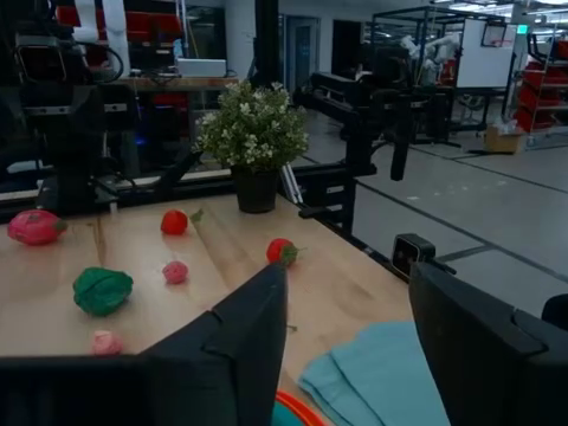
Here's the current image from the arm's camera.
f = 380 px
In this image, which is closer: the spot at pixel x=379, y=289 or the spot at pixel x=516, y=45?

spot at pixel x=379, y=289

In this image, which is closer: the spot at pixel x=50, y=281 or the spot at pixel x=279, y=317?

spot at pixel x=279, y=317

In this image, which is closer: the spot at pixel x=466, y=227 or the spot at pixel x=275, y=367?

spot at pixel x=275, y=367

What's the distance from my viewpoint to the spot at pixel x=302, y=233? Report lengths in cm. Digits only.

60.1

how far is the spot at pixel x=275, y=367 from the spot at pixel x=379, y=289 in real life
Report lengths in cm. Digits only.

38.1

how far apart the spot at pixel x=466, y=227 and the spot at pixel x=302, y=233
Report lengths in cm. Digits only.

227.2

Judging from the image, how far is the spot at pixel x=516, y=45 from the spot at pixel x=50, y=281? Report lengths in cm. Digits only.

508.9

